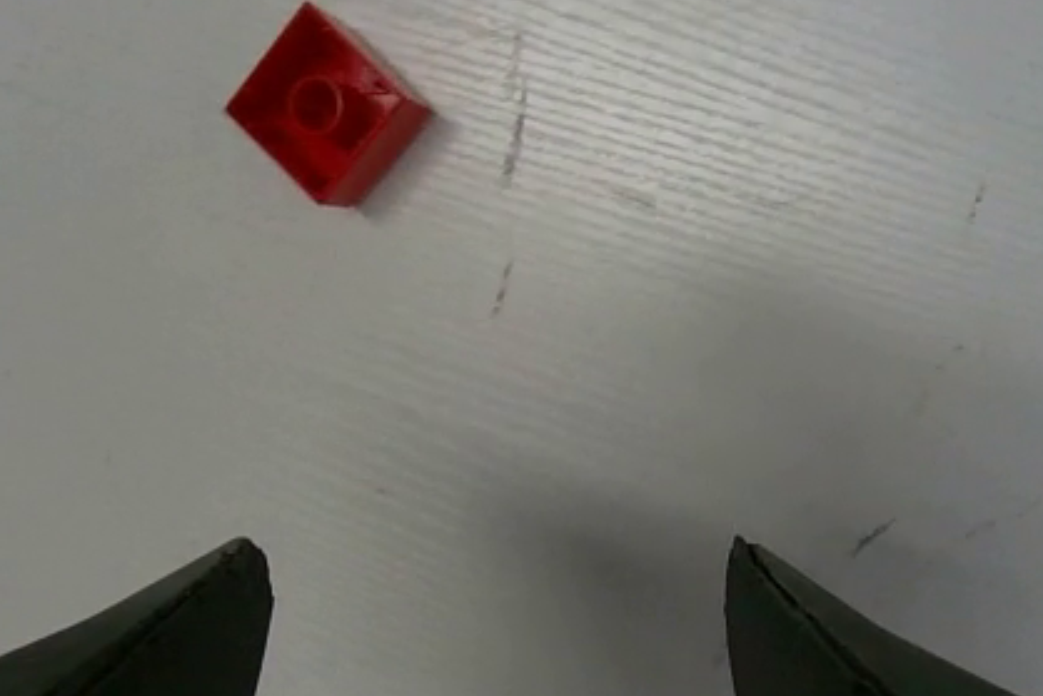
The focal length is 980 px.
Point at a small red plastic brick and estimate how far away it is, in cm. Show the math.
Location: (323, 103)
Edges: (267, 55), (388, 167)
Size in pixels = sqrt((388 - 267)^2 + (167 - 55)^2) = 165 px
Actual size: about 3.6 cm
Depth = focal length * actual size / size in pixels = 980 * 3.6 / 165 = 21.4 cm
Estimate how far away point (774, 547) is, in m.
0.24
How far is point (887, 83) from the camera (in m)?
0.21
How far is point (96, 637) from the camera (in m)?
0.10
